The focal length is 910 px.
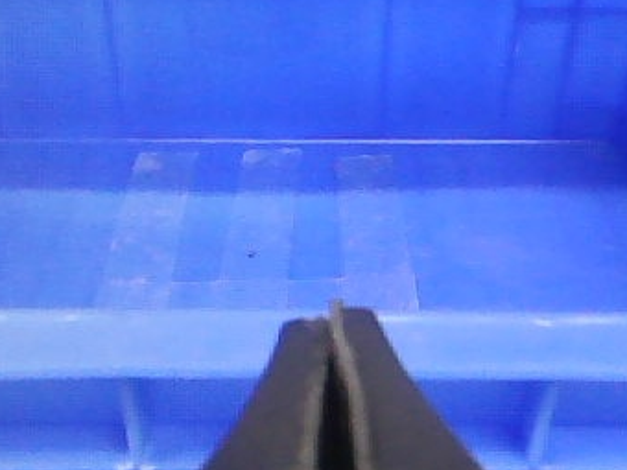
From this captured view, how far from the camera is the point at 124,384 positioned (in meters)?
0.151

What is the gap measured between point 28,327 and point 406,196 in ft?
1.049

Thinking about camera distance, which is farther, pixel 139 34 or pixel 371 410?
pixel 139 34

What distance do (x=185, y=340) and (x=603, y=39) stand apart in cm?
36.6

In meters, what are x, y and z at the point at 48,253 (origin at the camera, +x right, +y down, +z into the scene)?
(-0.120, 0.008, 0.418)

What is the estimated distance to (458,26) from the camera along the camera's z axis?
0.446 m

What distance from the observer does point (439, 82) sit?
0.465 meters

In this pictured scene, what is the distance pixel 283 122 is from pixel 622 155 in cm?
17.8

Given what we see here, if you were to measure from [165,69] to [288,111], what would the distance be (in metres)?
0.068

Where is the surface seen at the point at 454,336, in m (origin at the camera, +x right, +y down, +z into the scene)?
(0.023, 0.016, 0.148)

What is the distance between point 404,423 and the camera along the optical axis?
8.8 cm

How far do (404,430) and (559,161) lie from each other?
410 mm

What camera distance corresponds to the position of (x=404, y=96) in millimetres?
471

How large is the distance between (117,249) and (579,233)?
0.215 m

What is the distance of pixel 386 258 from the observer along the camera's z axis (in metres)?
0.417

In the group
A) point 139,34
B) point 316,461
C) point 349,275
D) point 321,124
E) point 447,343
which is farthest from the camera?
point 321,124

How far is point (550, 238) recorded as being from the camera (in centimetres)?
42.8

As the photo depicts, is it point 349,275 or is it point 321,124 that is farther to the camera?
point 321,124

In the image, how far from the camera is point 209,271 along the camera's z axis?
41.0 centimetres

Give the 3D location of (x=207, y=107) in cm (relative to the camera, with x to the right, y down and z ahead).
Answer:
(-5.6, -6.7, 47.2)

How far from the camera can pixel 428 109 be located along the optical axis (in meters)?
0.476

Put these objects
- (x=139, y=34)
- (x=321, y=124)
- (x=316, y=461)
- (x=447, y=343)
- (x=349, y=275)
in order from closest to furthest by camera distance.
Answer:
(x=316, y=461), (x=447, y=343), (x=349, y=275), (x=139, y=34), (x=321, y=124)

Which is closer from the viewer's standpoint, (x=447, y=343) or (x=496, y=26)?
(x=447, y=343)
